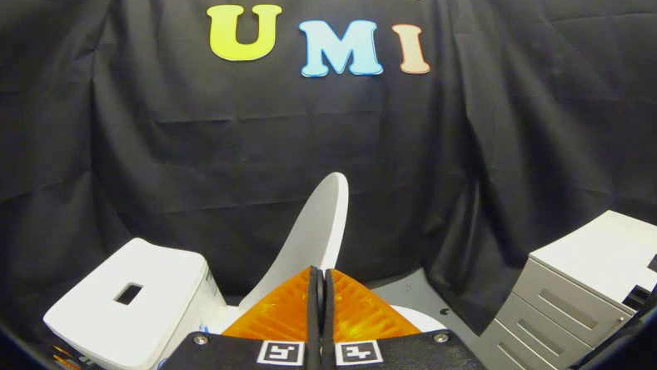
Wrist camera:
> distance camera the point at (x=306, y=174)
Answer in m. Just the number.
1.135
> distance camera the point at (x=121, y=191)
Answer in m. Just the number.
0.871
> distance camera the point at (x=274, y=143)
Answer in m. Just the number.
1.081
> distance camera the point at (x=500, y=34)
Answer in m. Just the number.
0.948
